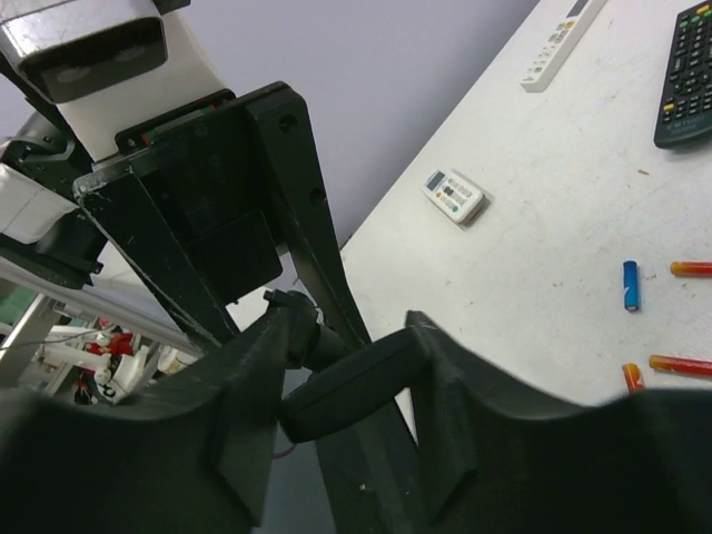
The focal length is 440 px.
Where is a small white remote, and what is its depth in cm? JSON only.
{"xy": [456, 195], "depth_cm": 57.8}
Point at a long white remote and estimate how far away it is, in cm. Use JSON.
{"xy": [562, 45], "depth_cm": 56.9}
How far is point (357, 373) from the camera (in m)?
0.097
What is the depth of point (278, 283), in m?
0.891
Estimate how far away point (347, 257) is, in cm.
78.3
